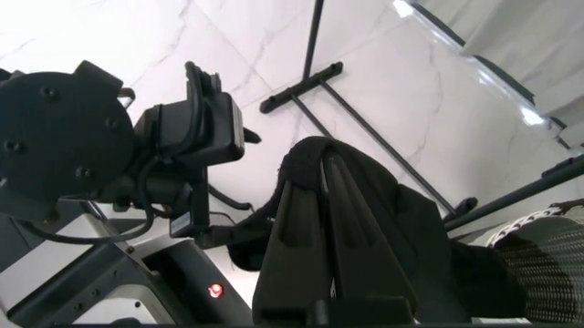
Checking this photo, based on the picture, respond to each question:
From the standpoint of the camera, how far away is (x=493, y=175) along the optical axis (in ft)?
3.637

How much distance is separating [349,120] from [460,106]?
504 millimetres

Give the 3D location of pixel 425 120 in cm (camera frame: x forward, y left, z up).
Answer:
(118.6, -54.5, 17.3)

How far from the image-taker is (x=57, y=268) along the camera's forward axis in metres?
0.401

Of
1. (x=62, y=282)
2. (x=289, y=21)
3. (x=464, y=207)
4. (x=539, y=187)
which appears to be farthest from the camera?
(x=289, y=21)

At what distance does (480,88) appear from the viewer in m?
1.290

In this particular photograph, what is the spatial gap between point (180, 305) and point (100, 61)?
1066 millimetres

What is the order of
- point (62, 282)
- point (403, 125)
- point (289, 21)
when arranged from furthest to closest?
1. point (289, 21)
2. point (403, 125)
3. point (62, 282)

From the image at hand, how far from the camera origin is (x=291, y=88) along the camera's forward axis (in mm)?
1131

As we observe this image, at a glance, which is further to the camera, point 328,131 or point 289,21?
point 289,21

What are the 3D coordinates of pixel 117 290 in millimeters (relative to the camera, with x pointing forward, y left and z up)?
(404, 239, -175)

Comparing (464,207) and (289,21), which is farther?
(289,21)

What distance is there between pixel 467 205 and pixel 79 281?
1088 millimetres

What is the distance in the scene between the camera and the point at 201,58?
3.920 ft

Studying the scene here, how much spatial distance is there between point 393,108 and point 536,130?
61.8cm

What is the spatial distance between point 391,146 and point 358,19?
0.682m

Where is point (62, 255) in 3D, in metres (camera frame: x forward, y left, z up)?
(0.408, 0.319, -0.129)

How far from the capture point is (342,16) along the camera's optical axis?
4.570ft

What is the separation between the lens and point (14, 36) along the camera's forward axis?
1.134 metres

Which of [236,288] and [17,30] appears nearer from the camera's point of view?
[236,288]

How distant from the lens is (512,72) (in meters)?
1.294

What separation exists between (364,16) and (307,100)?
0.590m

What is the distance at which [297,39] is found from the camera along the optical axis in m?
1.298
